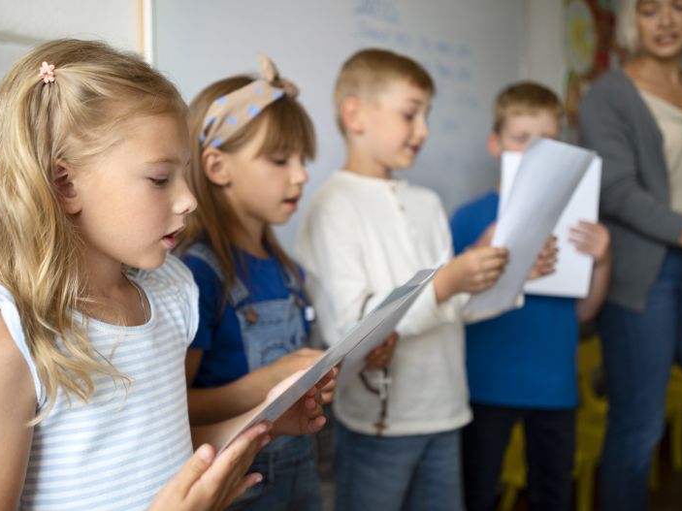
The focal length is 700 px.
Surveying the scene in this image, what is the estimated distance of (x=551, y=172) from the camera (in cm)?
119

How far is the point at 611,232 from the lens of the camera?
1744mm

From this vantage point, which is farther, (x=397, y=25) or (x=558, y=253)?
(x=397, y=25)

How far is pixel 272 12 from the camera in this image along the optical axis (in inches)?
58.3

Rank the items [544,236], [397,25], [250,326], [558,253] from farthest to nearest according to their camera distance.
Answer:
[397,25] > [558,253] > [544,236] > [250,326]

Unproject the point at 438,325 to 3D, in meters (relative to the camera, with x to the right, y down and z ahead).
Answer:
(0.19, 0.14, 1.39)

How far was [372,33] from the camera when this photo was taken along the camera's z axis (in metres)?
1.78

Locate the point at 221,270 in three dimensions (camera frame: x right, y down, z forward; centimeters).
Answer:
(-18, 2, 104)

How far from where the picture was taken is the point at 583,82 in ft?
9.06

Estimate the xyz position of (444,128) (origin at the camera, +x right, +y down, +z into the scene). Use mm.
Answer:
(312, -382, 2100)

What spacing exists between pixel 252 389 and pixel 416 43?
129 centimetres

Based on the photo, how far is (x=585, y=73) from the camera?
2773 mm

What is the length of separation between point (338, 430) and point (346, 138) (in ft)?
2.03

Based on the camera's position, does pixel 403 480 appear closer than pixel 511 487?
Yes

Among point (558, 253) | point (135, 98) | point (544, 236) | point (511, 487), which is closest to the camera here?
point (135, 98)

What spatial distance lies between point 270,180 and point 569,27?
77.3 inches

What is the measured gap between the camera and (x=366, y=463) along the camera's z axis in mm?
1350

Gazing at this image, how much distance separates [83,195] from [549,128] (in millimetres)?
1355

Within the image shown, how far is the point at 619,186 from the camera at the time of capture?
165 centimetres

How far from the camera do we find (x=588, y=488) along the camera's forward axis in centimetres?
223

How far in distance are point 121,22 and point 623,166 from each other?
1159 millimetres

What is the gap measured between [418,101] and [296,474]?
0.77m

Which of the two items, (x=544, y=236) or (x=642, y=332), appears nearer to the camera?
(x=544, y=236)
